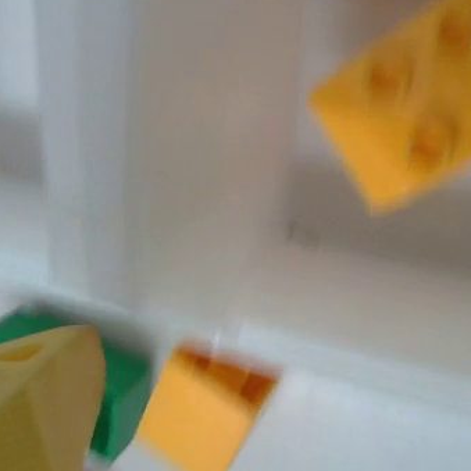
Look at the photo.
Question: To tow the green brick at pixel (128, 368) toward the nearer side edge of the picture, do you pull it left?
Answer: Yes

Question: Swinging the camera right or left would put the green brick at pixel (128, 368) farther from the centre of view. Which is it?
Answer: Right

